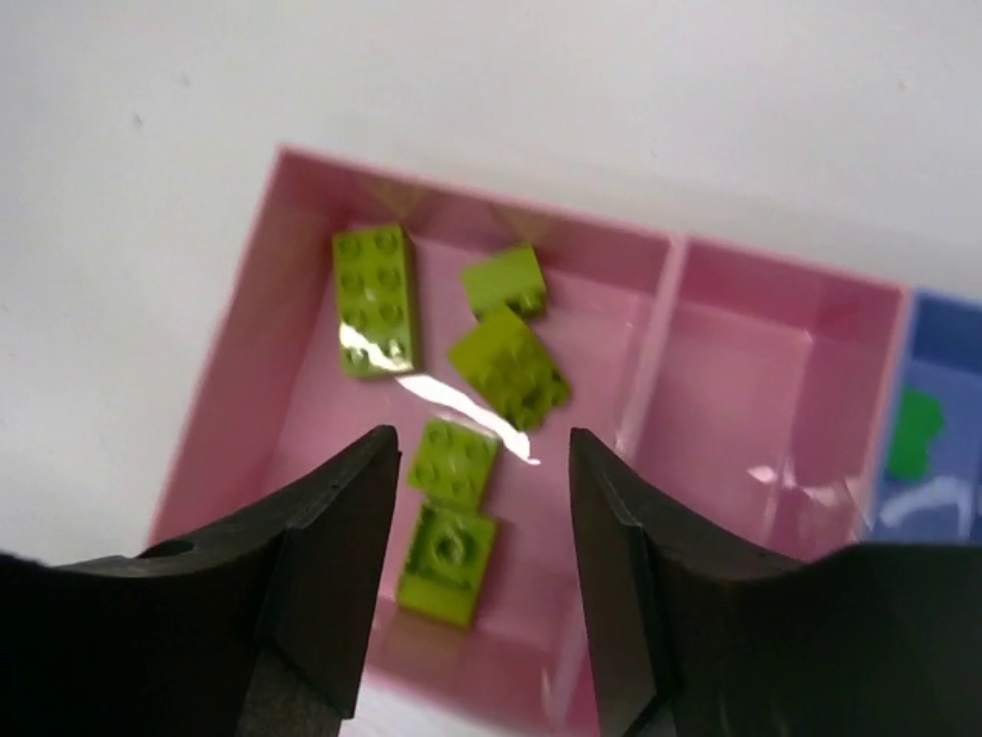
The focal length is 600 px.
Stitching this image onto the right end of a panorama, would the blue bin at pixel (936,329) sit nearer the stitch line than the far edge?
no
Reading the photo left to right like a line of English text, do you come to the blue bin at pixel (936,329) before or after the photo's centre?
after
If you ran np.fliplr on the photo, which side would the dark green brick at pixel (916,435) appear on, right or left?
left
